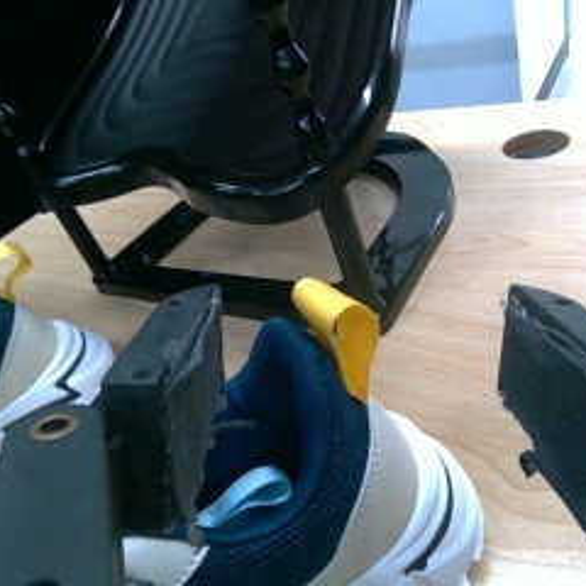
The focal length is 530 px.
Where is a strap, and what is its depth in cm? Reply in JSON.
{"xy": [340, 318], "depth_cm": 14.1}
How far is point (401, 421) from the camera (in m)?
0.191
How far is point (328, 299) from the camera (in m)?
0.146
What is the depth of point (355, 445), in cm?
14.8
